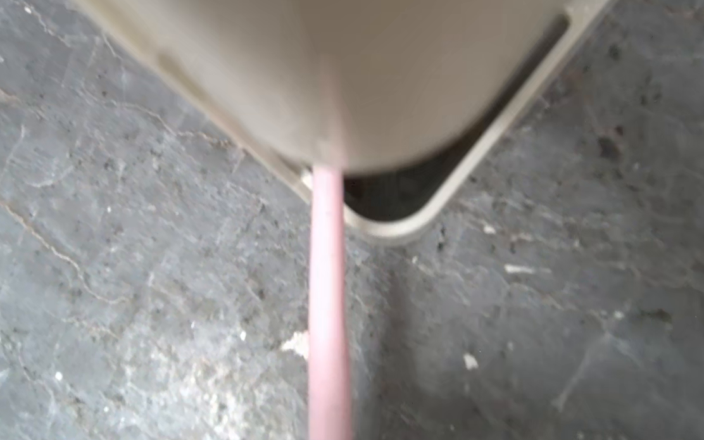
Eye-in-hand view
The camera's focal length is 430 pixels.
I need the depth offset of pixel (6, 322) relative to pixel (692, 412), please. The range offset of pixel (6, 322) beyond pixel (692, 412) is 2.7 cm.
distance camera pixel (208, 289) Along the camera's viewing axis, pixel (208, 289) is 12.4 cm out.
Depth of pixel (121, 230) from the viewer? Along the camera's viewing axis, pixel (121, 230) is 13.1 cm out.
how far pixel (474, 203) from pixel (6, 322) The Euclidean distance from pixel (474, 203) to pixel (6, 322) measures 14.9 cm.
